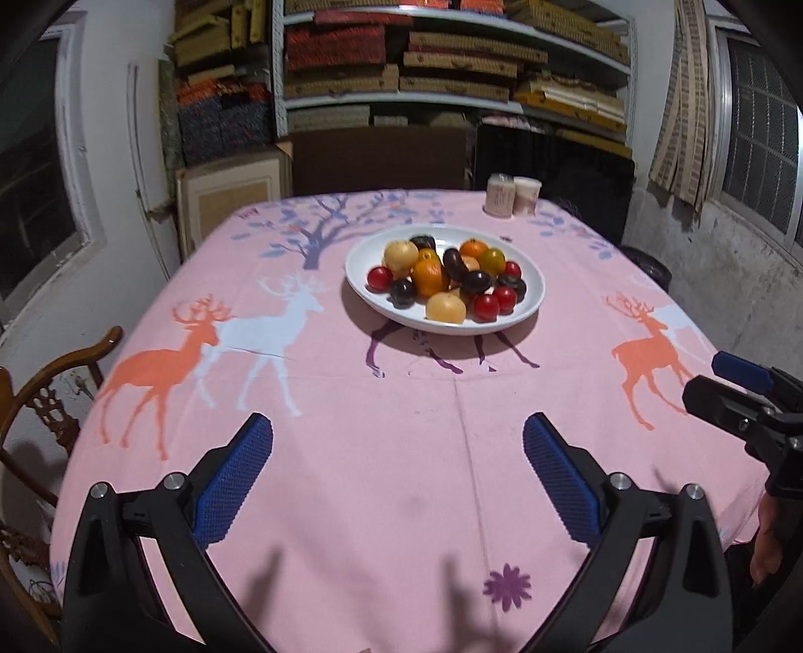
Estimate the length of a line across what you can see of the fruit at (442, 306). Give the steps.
True span ≈ 4.2 cm
Edges: (426, 304), (466, 310)
Span in the image = √((466 − 426)² + (310 − 304)²) = 40 px
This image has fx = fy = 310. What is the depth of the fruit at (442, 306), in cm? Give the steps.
Distance from the camera = focal length × true span ÷ span in the image = 310 × 4.2 ÷ 40 = 32.5 cm
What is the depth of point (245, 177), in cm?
121.8
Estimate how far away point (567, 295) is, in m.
0.402
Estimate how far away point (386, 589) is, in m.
0.143
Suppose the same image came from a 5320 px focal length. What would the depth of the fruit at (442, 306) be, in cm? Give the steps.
Distance from the camera = focal length × true span ÷ span in the image = 5320 × 4.2 ÷ 40 = 558.6 cm
